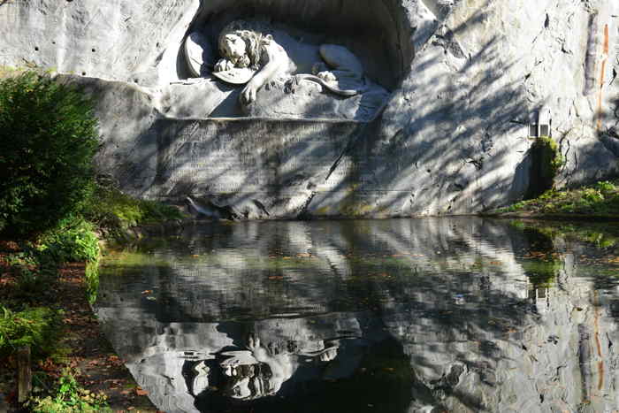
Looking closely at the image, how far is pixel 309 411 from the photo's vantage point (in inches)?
144

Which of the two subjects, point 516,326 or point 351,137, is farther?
point 351,137

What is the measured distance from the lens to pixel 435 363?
14.6 feet

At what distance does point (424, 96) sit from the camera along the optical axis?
17.1 metres

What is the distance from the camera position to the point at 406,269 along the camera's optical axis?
8141 millimetres

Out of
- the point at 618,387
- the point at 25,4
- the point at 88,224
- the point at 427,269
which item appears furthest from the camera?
the point at 25,4

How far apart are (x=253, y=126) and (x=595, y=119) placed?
9516 millimetres

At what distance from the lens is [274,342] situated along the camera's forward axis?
5000 mm

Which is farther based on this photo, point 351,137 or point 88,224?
point 351,137

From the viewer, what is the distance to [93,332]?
16.2ft

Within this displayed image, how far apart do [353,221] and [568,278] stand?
892 centimetres

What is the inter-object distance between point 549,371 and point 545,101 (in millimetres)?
15024

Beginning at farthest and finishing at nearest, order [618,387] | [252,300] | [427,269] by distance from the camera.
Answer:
[427,269]
[252,300]
[618,387]

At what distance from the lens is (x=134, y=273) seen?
26.8 ft

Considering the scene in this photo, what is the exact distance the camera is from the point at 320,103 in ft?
58.3

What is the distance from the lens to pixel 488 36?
685 inches

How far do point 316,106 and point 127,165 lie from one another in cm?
516

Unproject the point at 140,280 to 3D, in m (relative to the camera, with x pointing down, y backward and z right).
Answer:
(0.86, -7.68, -1.96)

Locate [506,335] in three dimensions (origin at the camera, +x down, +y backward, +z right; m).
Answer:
(0.97, -4.98, 1.48)

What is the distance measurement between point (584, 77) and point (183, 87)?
11.0 meters

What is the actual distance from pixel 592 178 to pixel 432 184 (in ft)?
15.1

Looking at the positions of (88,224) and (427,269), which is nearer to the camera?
(427,269)

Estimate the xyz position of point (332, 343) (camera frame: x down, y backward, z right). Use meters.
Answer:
(1.01, -4.91, 0.17)
